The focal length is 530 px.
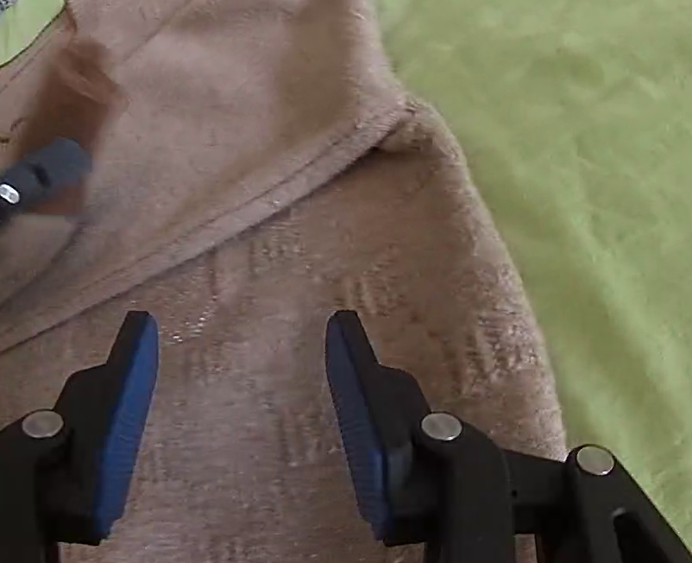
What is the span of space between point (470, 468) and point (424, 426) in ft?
0.039

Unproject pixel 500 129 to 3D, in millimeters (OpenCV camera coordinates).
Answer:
(53, -48, 166)

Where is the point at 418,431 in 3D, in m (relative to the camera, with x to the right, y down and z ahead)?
(0.013, 0.025, 0.086)

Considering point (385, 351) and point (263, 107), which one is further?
point (263, 107)

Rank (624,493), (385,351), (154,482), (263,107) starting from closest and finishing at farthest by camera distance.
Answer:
1. (624,493)
2. (385,351)
3. (154,482)
4. (263,107)

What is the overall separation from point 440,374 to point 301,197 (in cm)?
9.0

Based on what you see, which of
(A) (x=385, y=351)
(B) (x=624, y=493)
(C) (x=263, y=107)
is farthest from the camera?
(C) (x=263, y=107)

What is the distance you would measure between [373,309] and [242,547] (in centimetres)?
8.8

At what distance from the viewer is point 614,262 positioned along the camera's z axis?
0.429 feet

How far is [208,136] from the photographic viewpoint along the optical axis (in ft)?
0.712

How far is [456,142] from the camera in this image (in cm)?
16.8

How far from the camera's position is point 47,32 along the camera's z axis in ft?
1.073

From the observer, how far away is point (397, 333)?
15.6 cm

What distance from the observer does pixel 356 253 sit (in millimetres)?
177

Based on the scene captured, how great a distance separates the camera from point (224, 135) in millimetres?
213

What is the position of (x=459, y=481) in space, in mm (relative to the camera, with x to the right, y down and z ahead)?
(18, 30, 75)

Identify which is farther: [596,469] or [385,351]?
[385,351]

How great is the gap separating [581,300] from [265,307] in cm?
10.7

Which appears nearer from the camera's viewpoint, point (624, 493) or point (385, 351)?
point (624, 493)

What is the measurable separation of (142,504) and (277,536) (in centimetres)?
6.0

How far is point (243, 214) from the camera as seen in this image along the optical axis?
199 mm

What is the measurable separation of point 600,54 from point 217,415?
17.9 centimetres

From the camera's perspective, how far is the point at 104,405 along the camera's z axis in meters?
0.084
